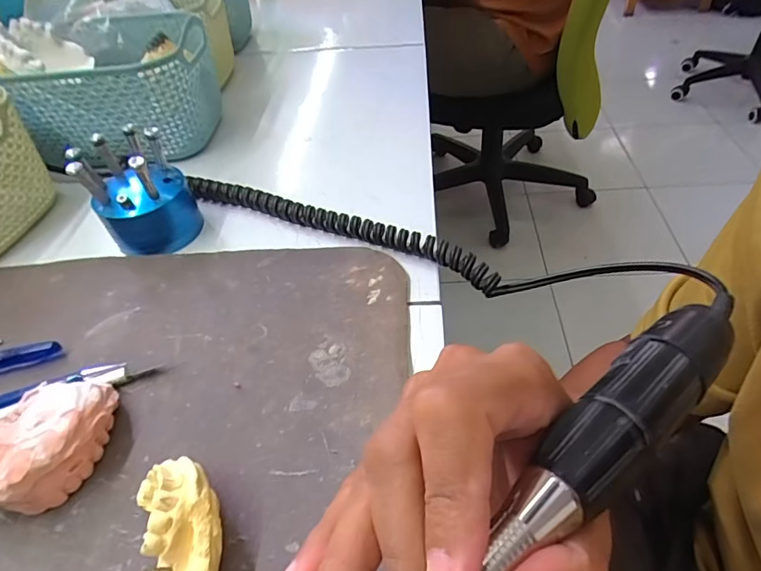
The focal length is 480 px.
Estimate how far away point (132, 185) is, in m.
0.293
